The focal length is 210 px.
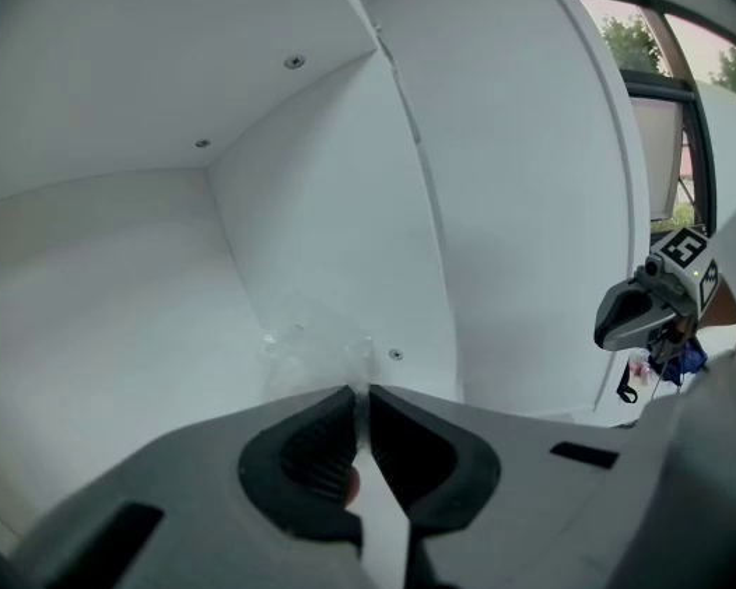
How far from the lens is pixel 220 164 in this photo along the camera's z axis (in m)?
0.182

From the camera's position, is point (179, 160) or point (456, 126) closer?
point (179, 160)

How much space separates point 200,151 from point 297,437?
0.265 m

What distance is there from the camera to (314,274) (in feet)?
0.663

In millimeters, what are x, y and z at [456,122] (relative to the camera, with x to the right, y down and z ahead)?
(266, -502, 487)

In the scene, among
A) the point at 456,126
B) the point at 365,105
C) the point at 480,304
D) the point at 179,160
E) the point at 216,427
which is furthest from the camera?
the point at 480,304

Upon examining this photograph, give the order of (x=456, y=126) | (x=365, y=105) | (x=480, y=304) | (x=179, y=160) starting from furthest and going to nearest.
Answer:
(x=480, y=304) → (x=456, y=126) → (x=179, y=160) → (x=365, y=105)

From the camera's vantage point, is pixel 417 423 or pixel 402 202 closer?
pixel 417 423

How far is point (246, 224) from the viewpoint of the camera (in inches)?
8.04

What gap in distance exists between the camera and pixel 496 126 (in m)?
0.456

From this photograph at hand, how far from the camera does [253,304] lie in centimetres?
24.6

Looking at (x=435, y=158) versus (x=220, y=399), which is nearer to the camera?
(x=220, y=399)

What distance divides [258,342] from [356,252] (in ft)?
0.594

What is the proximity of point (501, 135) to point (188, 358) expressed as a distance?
2.721ft

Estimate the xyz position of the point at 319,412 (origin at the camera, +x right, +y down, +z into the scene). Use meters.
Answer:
(-0.020, 0.051, 0.083)

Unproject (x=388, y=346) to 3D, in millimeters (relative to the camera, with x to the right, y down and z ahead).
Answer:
(20, 52, 208)

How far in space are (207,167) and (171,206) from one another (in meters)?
0.069

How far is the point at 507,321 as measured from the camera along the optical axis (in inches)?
26.33

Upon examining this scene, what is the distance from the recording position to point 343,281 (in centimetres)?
19.5

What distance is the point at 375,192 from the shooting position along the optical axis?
154mm

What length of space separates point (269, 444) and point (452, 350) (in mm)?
174

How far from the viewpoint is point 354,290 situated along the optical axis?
0.195 metres

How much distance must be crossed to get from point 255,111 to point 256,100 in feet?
0.052
